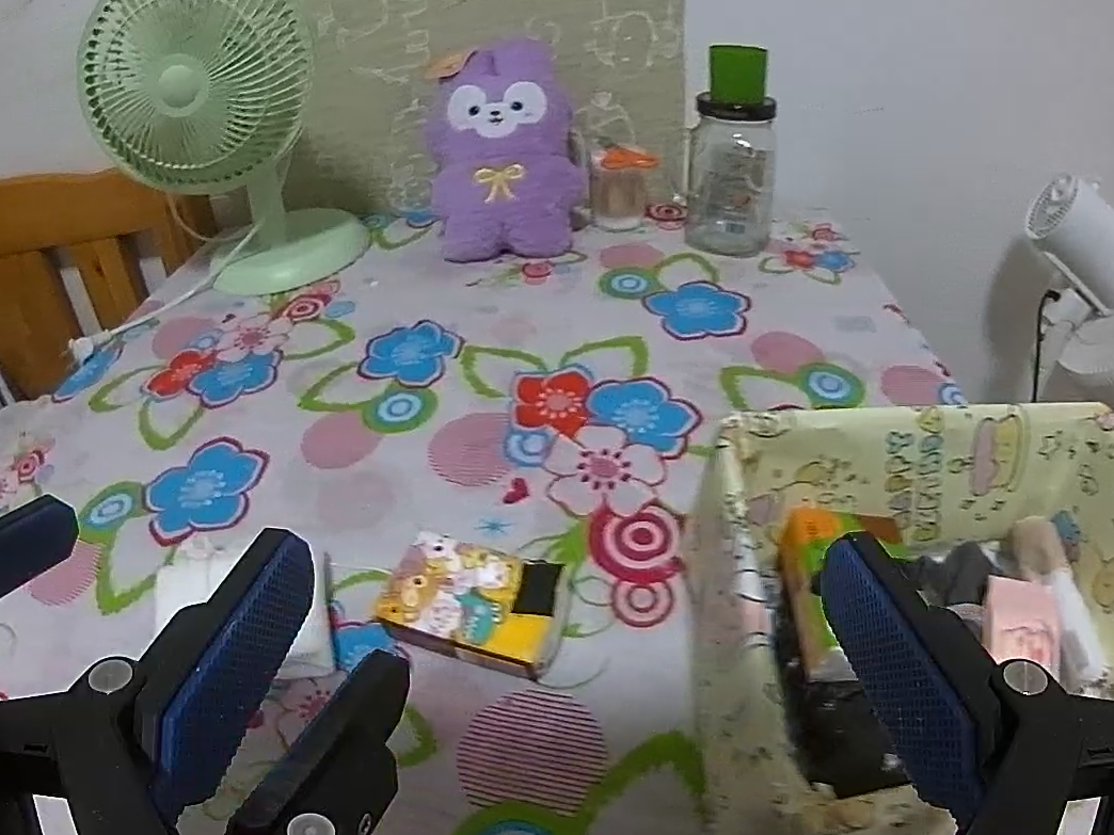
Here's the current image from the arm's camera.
A robot must accept the correct claim about distance to the camera. Which does it accept: the yellow cartoon tissue pack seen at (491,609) is nearer or the plush toy is nearer?
the yellow cartoon tissue pack is nearer
In pixel coordinates with the origin at the top-left and y increasing downward, which has the smaller y value: the plush toy or the yellow cartoon tissue pack?
the plush toy
Which would need a smaller patch of clear table to be put down, the yellow cartoon tissue pack or the plush toy?
the yellow cartoon tissue pack
Starting a slow upward pan at the bottom of the picture, which would a viewer see before the other: the plush toy or the yellow cartoon tissue pack?
the yellow cartoon tissue pack
